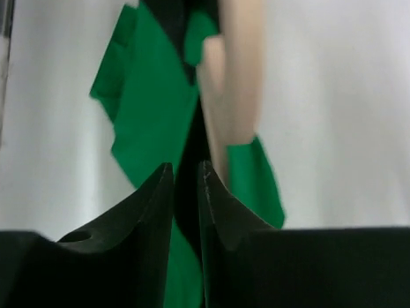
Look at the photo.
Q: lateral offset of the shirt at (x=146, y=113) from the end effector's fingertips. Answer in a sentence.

To line the gripper up with the shirt at (x=146, y=113), it needs to move 4.7 cm left.

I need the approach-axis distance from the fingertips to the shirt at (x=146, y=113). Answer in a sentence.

Projected onto the approach axis, the distance from the fingertips to the shirt at (x=146, y=113) comes to 15.5 cm.

